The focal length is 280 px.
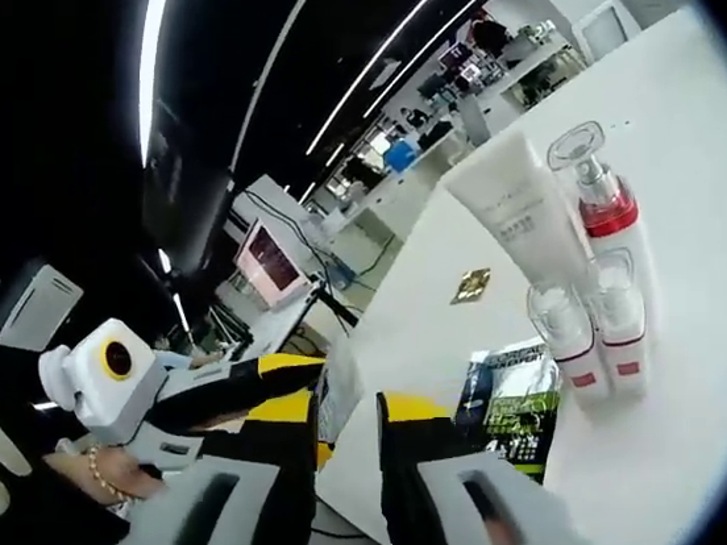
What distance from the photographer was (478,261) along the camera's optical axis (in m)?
0.445

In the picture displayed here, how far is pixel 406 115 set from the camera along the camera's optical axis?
4.898 metres

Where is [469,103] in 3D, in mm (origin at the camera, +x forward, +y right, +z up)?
(1710, 819, 1267)

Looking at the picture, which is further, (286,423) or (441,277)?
(441,277)

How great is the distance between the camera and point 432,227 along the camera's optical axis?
777 mm

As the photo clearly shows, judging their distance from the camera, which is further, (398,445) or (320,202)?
(320,202)

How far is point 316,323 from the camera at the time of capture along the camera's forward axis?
2200 millimetres

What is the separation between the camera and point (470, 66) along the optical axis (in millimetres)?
3585

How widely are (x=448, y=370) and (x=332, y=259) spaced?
379.7cm

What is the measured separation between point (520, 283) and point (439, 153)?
2.683m

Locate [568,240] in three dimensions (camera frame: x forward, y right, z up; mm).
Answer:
(133, 123, 19)

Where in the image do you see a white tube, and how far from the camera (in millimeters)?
(519, 215), 143 millimeters

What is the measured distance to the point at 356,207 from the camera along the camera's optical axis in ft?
12.602

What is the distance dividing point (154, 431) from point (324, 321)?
212.0 centimetres

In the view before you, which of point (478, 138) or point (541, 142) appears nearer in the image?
point (541, 142)

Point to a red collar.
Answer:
(610, 212)

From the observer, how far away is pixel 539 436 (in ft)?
0.523

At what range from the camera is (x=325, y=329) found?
7.248 ft

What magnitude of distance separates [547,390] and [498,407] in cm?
5.1

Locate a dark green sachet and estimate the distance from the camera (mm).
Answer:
[512, 403], 206 mm
